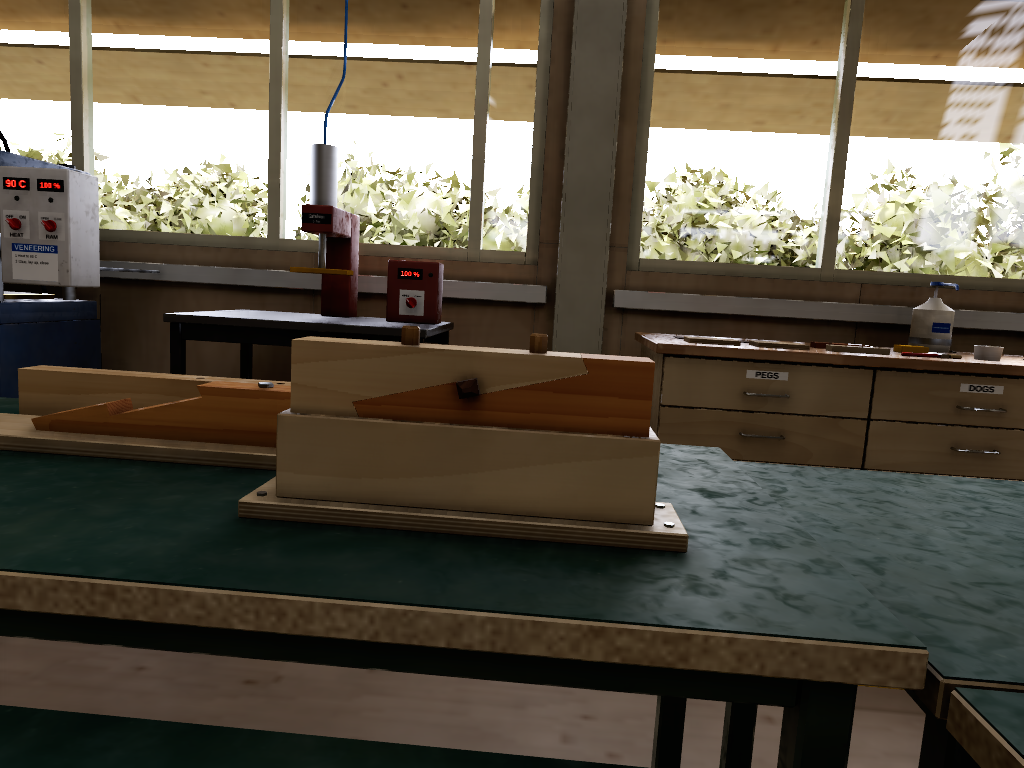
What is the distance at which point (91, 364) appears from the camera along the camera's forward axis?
3.10 m

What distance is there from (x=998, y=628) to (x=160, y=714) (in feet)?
5.67

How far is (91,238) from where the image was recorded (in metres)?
2.63

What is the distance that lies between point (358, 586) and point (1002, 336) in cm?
347.1

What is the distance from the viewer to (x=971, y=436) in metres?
2.42

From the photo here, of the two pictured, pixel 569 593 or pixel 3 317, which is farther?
pixel 3 317

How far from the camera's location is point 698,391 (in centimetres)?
246.1

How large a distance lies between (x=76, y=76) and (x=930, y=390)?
3842mm

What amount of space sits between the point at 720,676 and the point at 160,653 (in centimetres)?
184.9

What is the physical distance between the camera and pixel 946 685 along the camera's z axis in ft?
1.62

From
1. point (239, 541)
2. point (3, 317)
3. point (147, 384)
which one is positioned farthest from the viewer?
point (3, 317)

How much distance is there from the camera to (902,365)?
238.1cm

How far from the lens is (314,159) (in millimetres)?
2618

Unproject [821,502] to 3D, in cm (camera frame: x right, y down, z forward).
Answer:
(40.0, 15.3, 91.9)

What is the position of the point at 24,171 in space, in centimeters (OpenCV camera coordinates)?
(-171.0, -74.5, 249.7)

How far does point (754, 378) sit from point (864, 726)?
1099mm

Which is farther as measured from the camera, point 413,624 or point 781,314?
point 781,314

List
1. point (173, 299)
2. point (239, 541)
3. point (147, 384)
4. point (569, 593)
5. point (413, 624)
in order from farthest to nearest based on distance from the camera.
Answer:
1. point (173, 299)
2. point (147, 384)
3. point (239, 541)
4. point (569, 593)
5. point (413, 624)

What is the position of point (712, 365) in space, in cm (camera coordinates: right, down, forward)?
(68.9, -6.4, 244.7)

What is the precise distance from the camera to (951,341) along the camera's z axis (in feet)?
9.52

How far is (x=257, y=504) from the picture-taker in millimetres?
668

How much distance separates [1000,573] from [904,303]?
2.80 metres

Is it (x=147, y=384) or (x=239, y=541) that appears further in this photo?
(x=147, y=384)
